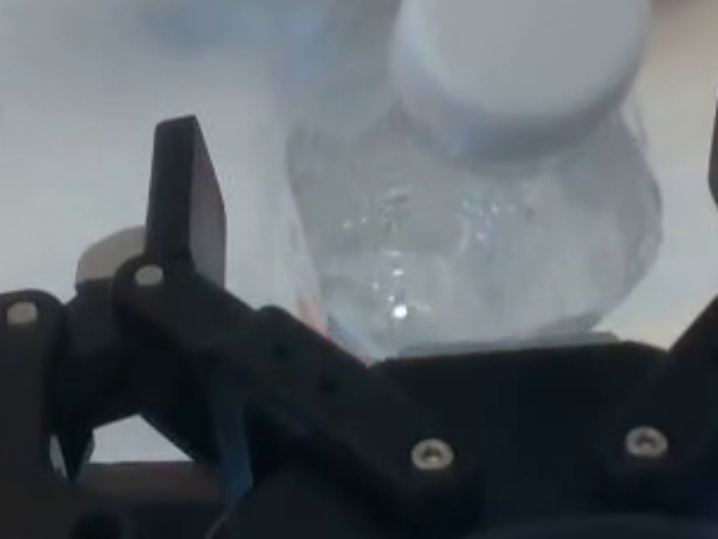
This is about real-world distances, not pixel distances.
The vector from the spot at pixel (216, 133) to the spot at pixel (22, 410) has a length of 6.2 inches.
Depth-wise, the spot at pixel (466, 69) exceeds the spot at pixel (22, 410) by 1.0 inches.
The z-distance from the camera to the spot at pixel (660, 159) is 14.6 inches.
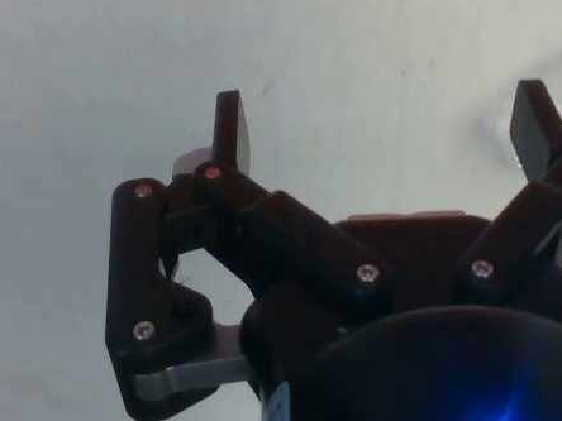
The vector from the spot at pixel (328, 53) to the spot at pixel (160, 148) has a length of 4.8 inches.
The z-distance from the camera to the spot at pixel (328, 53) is 17.5 inches.
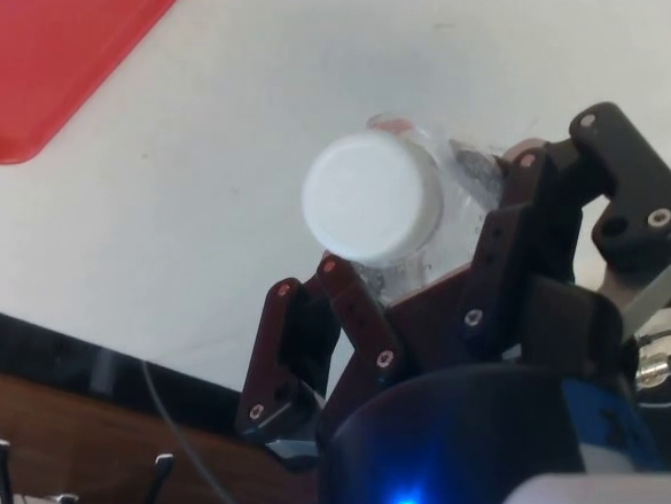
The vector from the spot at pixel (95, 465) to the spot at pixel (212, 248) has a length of 26.4 inches.
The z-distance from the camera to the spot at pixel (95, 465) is 46.1 inches.
